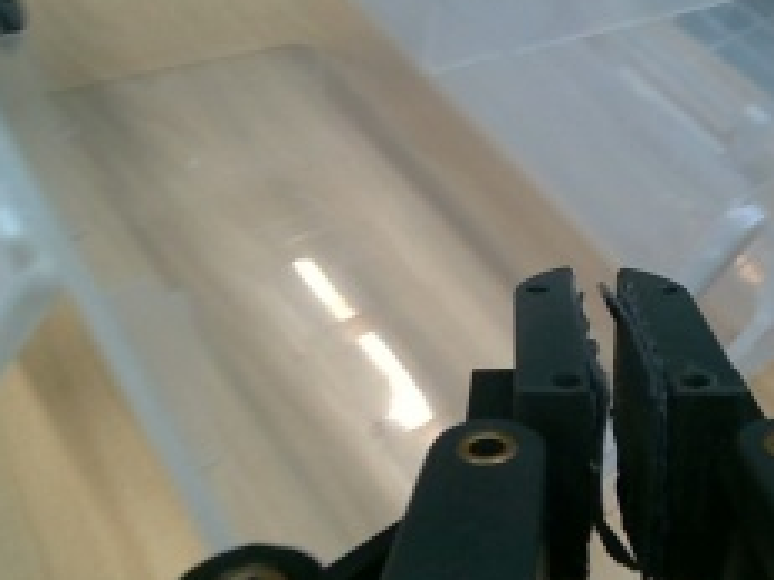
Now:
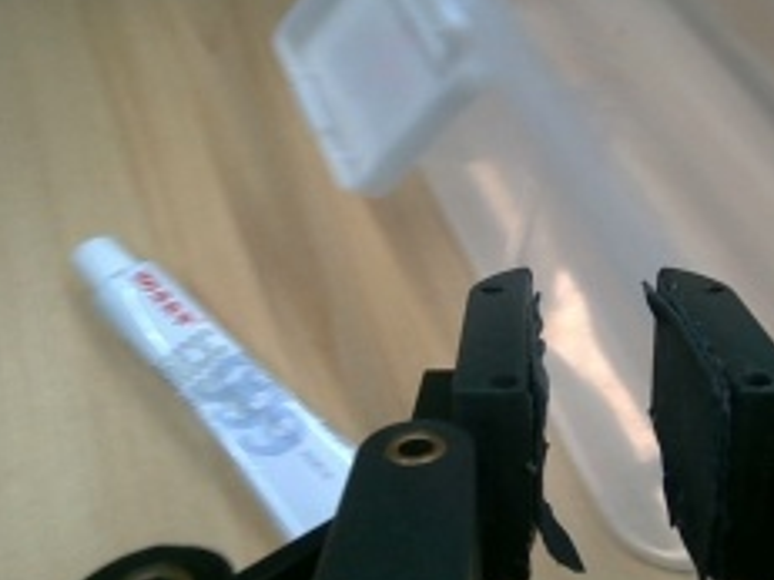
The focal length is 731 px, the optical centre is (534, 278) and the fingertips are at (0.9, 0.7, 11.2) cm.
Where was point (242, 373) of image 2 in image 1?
out of view
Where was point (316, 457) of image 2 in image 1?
out of view
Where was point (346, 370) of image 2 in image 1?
out of view
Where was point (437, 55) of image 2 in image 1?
[7, 260]
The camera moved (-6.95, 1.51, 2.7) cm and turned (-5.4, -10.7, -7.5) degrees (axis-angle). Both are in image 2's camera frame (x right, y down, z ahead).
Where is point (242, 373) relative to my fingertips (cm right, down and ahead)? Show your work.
Match in image 1: out of view, so can't triangulate
Depth: about 19.3 cm
Right of the camera = (x - centre x) * depth / focal length = (242 - 534) * 19.3 / 731 = -7.7 cm
Down from the camera = (y - centre y) * depth / focal length = (373 - 278) * 19.3 / 731 = 2.5 cm
Offset = (right, down, depth) - fingertips = (-7.7, 2.5, 19.3) - (0.9, 0.7, 11.2) = (-8.6, 1.8, 8.1) cm
If I closed now, would that point be between the fingertips? no
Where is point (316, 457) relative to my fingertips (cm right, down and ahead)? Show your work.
Match in image 1: out of view, so can't triangulate
Depth: about 18.6 cm
Right of the camera = (x - centre x) * depth / focal length = (316 - 534) * 18.6 / 731 = -5.5 cm
Down from the camera = (y - centre y) * depth / focal length = (457 - 278) * 18.6 / 731 = 4.6 cm
Offset = (right, down, depth) - fingertips = (-5.5, 4.6, 18.6) - (0.9, 0.7, 11.2) = (-6.4, 3.9, 7.4) cm
If I closed now, would that point be between the fingertips? no
